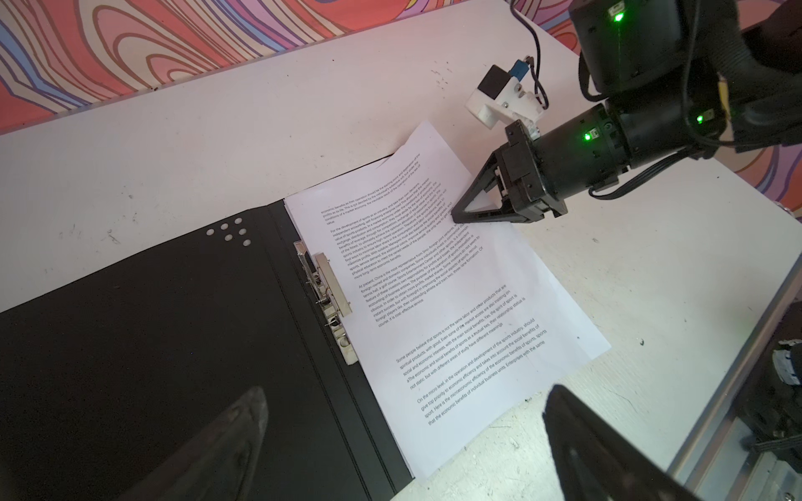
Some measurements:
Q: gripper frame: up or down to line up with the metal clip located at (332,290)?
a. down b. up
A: a
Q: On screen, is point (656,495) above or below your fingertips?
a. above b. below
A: b
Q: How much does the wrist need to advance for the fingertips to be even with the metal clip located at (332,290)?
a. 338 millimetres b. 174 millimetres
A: b
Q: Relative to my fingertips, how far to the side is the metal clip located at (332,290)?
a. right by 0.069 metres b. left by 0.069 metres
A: b
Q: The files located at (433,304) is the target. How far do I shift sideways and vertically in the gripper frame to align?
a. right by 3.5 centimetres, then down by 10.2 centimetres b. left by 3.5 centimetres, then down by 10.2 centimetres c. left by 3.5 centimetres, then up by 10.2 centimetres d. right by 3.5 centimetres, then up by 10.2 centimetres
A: a
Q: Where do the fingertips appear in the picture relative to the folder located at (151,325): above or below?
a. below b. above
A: a
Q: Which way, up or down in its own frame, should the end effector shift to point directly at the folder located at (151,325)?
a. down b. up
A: a
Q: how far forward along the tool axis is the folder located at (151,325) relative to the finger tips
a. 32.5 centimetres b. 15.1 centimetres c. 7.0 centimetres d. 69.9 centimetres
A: b
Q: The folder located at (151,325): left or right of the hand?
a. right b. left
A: b
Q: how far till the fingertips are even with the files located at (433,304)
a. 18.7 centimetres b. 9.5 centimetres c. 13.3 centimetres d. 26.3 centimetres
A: a
